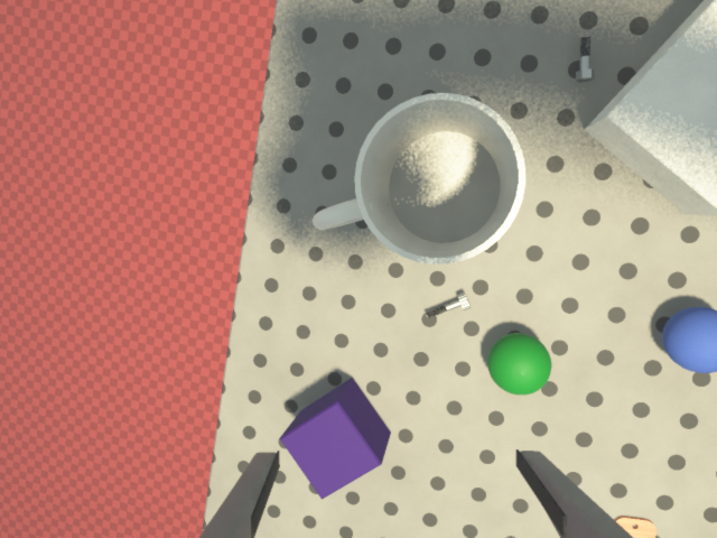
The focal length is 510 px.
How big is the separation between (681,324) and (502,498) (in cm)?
17.0

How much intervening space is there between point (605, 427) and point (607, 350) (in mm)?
54

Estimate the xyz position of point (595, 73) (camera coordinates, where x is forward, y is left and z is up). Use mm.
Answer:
(318, -149, 123)

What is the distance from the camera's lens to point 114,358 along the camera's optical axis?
1.488 metres

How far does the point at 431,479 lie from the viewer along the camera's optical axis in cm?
37.0

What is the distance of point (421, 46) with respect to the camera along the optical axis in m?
0.336

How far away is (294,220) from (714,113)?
258 mm

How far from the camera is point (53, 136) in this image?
1.439 m

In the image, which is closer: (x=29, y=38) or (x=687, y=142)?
(x=687, y=142)

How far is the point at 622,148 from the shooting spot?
0.980 ft

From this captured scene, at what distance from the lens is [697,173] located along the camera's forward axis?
268mm

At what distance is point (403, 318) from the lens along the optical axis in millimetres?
360

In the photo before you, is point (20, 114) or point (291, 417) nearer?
point (291, 417)

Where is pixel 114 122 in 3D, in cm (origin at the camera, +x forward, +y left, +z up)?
(139.7, 67.4, 40.4)

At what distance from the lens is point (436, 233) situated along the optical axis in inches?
13.56

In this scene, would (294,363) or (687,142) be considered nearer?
(687,142)

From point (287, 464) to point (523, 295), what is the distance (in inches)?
8.65
